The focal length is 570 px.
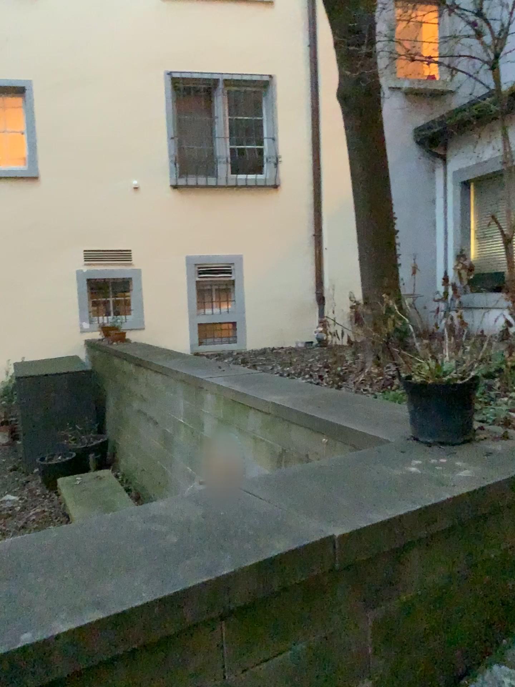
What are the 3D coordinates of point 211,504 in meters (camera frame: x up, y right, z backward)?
(-0.44, -0.12, -1.48)

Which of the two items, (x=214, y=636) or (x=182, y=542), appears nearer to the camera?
(x=214, y=636)

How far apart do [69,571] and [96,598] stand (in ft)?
0.45

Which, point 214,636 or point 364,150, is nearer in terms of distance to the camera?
point 214,636

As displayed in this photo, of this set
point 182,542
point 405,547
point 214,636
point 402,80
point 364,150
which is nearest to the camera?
point 214,636

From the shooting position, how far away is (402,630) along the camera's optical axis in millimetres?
1446

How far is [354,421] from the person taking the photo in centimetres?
246

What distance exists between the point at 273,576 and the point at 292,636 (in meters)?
0.17

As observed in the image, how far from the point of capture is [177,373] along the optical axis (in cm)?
427

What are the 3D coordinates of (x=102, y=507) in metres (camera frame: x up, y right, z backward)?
(-1.40, -1.26, -4.64)

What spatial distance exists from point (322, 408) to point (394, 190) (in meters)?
2.58

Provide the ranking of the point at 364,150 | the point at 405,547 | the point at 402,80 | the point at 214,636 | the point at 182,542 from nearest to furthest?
the point at 214,636, the point at 182,542, the point at 405,547, the point at 402,80, the point at 364,150

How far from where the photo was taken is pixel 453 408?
80.4 inches

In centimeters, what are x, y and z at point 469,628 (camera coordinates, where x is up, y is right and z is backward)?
(-81, 59, -158)

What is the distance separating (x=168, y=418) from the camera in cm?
443

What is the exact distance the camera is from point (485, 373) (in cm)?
199

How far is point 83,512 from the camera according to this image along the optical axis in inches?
182

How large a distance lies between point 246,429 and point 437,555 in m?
1.81

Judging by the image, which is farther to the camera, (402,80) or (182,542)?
(402,80)

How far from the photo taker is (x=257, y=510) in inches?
56.3

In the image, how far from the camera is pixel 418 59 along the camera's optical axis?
4.06 m

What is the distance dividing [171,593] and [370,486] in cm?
73

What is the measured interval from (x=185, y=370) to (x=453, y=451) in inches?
102
